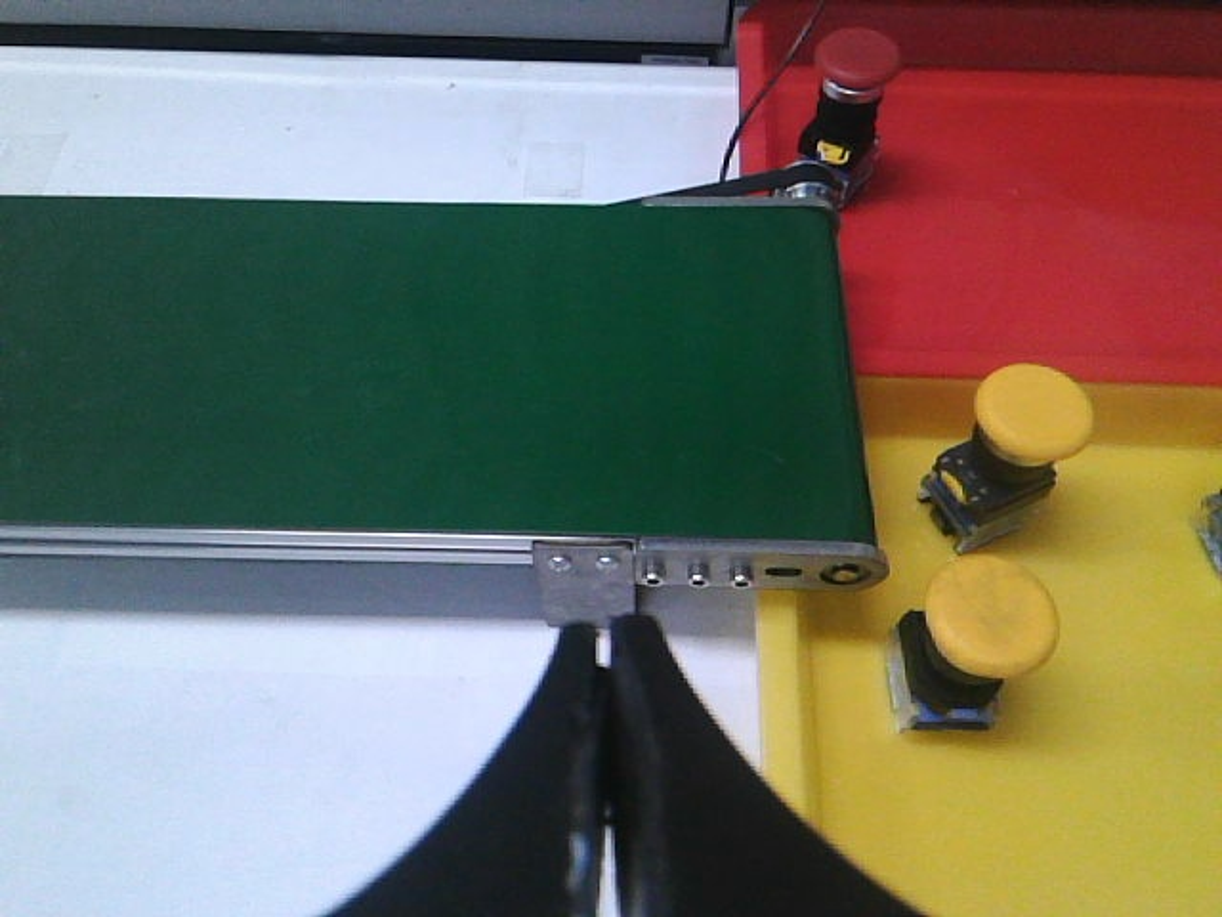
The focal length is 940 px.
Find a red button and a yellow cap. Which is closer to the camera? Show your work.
Red button: at (860, 58), depth ≈ 41.5 cm
Yellow cap: at (990, 616), depth ≈ 27.7 cm
Depths: 27.7 < 41.5
Closer: yellow cap
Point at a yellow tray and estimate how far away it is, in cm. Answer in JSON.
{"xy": [1075, 810], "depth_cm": 31.9}
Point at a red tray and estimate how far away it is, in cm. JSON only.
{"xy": [1037, 218], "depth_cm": 46.7}
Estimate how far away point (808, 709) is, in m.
0.322
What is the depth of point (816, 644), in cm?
35.1
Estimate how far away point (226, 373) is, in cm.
33.6
